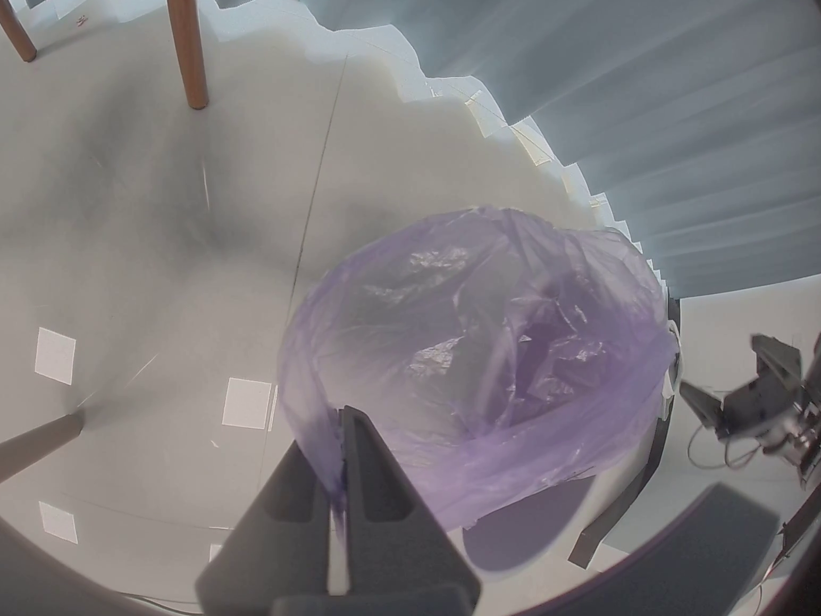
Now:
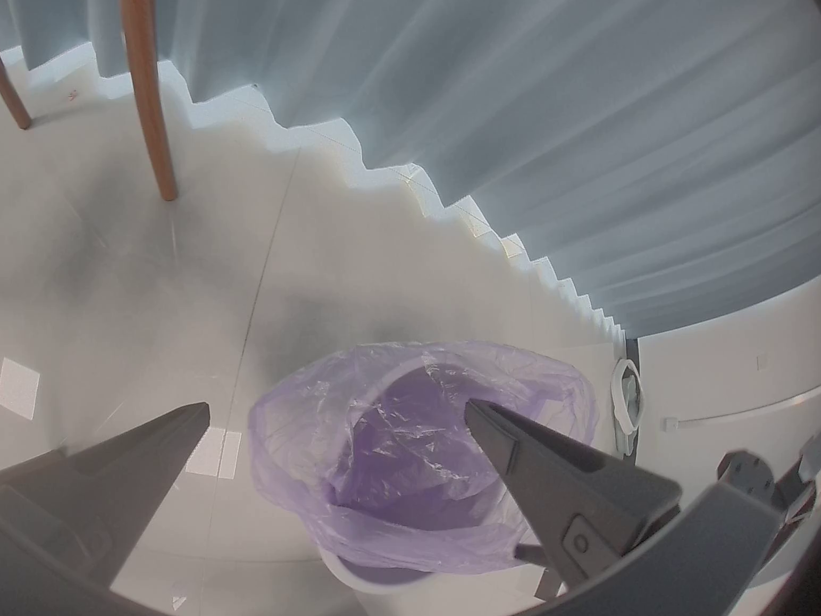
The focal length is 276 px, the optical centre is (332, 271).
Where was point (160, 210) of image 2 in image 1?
[187, 125]
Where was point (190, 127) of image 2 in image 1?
[216, 39]
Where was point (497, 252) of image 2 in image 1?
[558, 183]
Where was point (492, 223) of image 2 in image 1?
[554, 148]
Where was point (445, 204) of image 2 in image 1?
[509, 122]
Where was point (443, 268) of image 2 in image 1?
[508, 196]
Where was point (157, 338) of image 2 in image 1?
[191, 271]
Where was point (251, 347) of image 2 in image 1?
[306, 277]
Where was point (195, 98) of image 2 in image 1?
[223, 4]
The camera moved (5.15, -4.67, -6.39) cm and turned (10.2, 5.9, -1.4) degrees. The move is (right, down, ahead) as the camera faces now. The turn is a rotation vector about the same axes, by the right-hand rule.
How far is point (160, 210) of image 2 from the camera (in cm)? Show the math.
Same point in image 1: (187, 125)
Lens distortion: too large to triangulate
Depth by eye: about 38.1 cm
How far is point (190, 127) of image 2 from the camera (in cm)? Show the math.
Same point in image 1: (216, 39)
Lens distortion: too large to triangulate
Depth by eye: about 43.6 cm
